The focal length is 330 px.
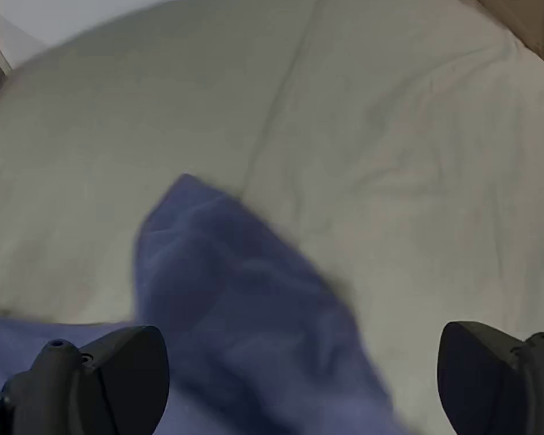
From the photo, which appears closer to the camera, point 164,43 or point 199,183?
point 199,183

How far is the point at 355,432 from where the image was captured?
175 millimetres

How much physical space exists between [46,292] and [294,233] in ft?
0.851

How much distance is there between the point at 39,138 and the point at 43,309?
0.349 meters

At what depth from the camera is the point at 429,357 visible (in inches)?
7.48

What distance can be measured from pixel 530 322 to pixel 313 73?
36.2cm

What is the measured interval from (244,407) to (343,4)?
0.623 m

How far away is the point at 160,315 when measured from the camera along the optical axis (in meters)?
0.239

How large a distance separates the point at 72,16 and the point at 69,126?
691mm

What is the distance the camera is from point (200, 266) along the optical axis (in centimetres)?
25.6

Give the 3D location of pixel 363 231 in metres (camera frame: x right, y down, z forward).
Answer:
(0.072, 0.012, 0.252)

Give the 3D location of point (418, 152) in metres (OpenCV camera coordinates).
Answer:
(0.139, -0.060, 0.284)

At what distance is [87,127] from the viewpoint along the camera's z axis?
439 millimetres

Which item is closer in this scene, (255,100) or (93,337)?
(93,337)

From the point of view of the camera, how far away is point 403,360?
19.3cm

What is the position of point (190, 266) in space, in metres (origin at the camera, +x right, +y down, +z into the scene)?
(-0.065, 0.040, 0.256)

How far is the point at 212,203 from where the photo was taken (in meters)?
0.288

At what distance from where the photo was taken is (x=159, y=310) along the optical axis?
9.45 inches

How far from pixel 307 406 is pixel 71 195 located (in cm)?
34.6

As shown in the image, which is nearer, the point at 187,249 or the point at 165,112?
the point at 187,249

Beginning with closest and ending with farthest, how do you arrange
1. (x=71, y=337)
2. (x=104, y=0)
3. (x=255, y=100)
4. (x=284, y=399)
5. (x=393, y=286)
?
(x=284, y=399)
(x=393, y=286)
(x=71, y=337)
(x=255, y=100)
(x=104, y=0)

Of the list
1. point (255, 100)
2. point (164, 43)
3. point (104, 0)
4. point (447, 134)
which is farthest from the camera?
point (104, 0)

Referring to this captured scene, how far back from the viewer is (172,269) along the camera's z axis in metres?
0.256
